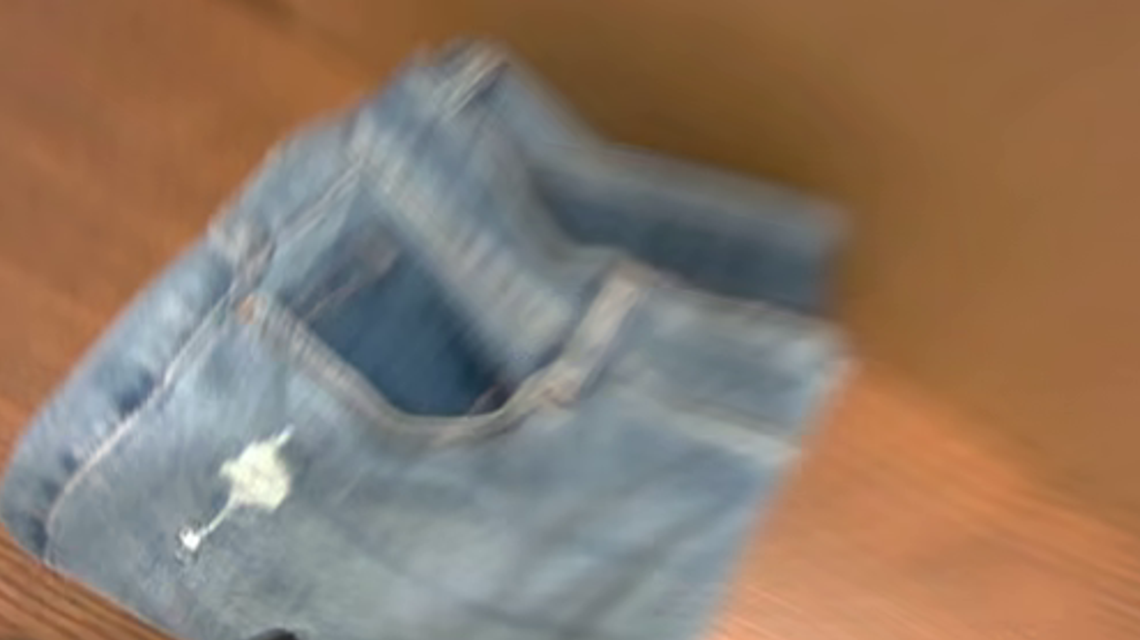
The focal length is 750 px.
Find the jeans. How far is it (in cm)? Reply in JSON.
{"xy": [450, 456], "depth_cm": 24.0}
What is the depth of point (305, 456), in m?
0.23
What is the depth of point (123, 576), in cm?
20.9
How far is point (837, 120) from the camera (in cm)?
23.8
